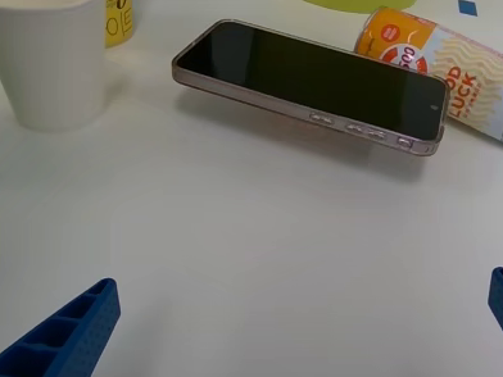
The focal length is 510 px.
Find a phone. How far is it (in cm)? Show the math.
Pixel: (377, 103)
Opposite edges: (187, 47), (443, 121)
Apparent size = sqrt((443 - 187)^2 + (121 - 47)^2) = 266 px
True size ≈ 16.0 cm
Depth = focal length * true size / apparent size = 510 * 16.0 / 266 = 30.7 cm
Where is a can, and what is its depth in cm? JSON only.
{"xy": [486, 91], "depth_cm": 32.4}
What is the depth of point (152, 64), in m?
0.362
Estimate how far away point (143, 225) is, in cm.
24.9
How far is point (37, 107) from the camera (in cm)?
27.8
